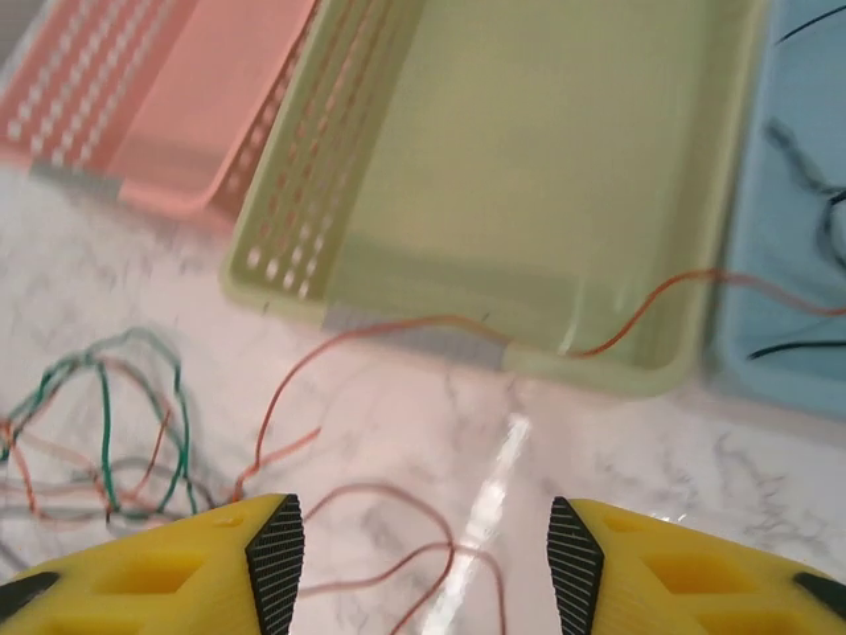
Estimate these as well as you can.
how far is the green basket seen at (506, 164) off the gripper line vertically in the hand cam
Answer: up by 0.8in
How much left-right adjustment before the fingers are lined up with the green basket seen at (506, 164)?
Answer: right by 1.9in
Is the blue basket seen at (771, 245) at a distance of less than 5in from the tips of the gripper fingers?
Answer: nope
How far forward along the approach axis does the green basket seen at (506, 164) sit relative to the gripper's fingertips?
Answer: 10.1in
